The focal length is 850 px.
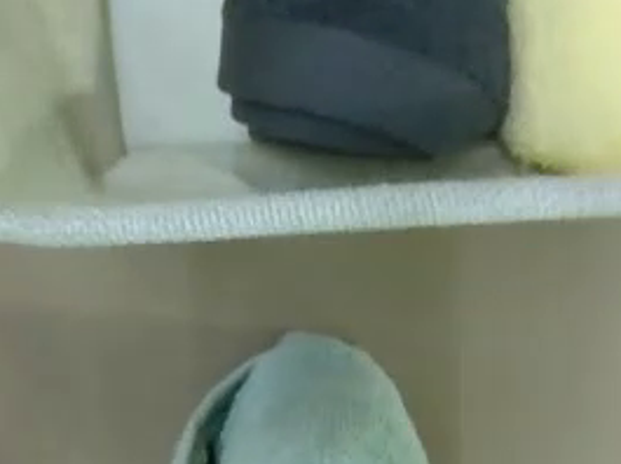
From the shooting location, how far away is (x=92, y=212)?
145 mm

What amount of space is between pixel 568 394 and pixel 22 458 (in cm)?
20.4

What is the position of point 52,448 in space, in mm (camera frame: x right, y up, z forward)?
(-96, -78, 297)

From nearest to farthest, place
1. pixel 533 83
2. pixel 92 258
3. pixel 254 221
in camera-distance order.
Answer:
1. pixel 254 221
2. pixel 533 83
3. pixel 92 258

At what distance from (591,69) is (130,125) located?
146 mm

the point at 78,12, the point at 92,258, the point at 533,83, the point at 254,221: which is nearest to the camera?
the point at 254,221

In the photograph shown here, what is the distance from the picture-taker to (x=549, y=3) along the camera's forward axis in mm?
208

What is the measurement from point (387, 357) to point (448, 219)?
158 mm

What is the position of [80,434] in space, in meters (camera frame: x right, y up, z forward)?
(-0.084, -0.072, 0.297)

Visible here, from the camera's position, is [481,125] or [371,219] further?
[481,125]

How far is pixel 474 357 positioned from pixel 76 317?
0.463 feet

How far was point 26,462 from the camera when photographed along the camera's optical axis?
0.298m

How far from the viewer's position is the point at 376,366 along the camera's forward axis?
0.279 meters

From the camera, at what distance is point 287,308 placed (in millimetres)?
292

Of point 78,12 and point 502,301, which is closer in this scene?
point 78,12

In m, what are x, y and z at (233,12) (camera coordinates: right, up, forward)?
(-0.020, 0.058, 0.219)

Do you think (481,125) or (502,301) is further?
(502,301)

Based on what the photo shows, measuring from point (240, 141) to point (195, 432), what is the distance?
0.093 m

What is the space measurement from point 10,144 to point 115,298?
0.361 feet

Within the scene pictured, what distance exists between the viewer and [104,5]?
0.877ft

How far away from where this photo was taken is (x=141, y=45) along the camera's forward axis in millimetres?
271

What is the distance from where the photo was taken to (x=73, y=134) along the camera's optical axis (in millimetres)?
251

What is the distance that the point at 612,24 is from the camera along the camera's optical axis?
20.1 cm
